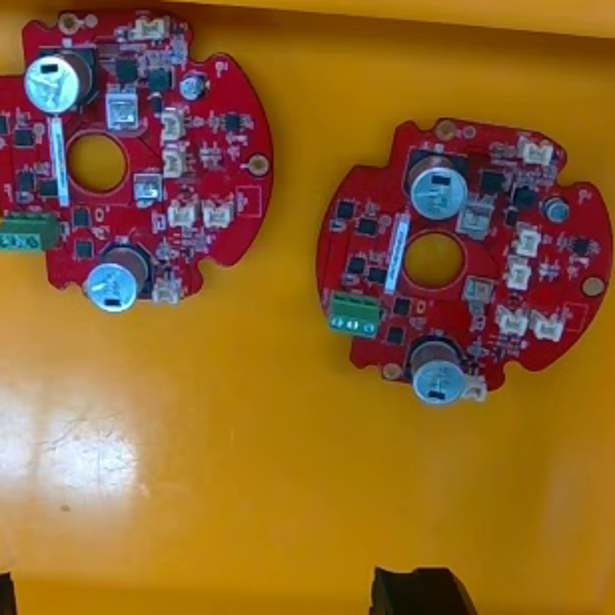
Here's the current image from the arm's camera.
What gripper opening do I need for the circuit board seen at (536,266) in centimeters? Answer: 9.1
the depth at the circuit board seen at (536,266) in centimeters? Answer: 24.8
